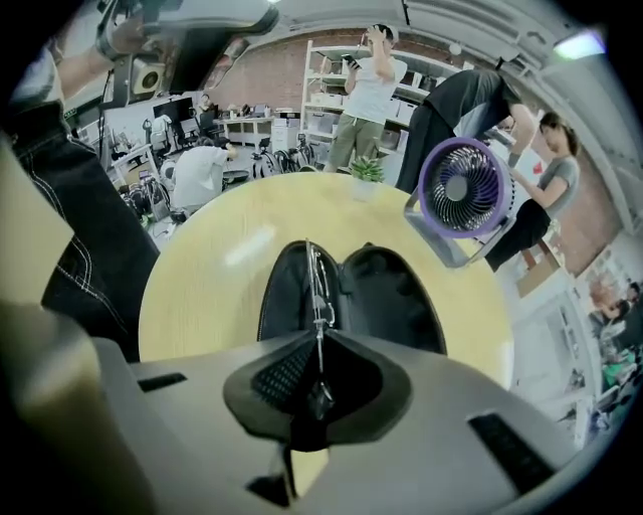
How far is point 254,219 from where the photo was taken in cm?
22.7

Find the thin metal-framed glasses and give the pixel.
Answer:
(315,274)

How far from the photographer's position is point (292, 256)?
13.9 centimetres

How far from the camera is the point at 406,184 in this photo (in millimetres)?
701

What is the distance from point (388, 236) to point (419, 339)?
6.53 inches

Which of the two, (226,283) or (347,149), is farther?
(347,149)

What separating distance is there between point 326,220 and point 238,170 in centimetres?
232.2

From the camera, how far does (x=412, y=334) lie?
0.375ft

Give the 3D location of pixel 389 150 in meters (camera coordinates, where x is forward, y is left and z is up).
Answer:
(1.676, -0.899, 1.383)

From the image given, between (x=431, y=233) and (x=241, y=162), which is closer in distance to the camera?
(x=431, y=233)

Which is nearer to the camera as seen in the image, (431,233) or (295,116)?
(431,233)

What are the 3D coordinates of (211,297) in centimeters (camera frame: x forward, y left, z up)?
(13.6, 11.6, -4.5)

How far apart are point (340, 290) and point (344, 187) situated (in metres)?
0.283

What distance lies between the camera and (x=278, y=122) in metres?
2.077

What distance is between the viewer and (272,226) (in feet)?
0.725

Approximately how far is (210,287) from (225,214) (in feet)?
0.467

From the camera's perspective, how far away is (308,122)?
1.840m

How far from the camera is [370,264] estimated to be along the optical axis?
0.166 meters
